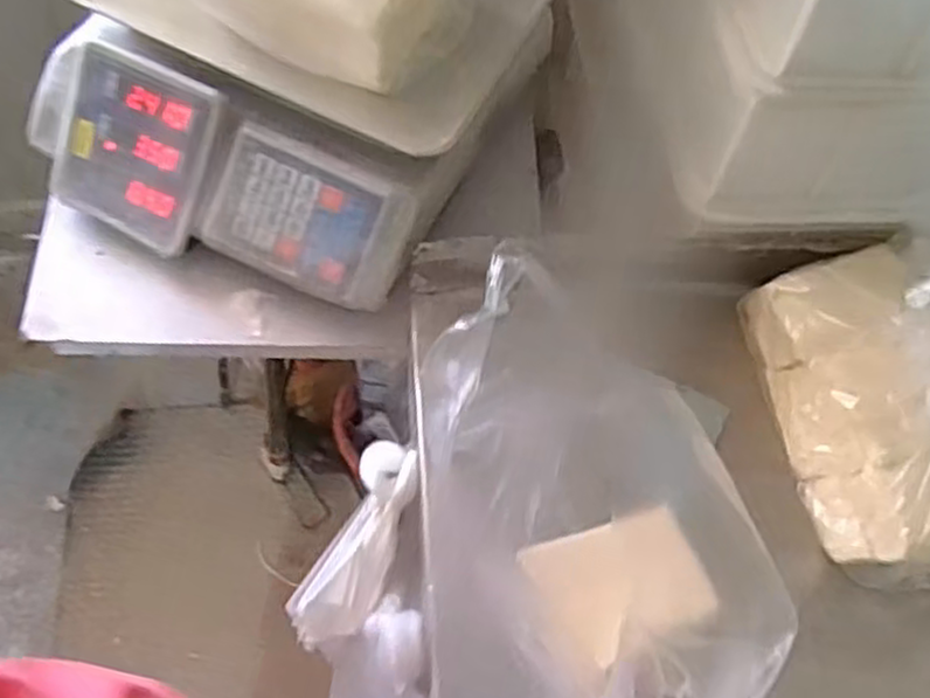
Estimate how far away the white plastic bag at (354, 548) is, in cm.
63.5
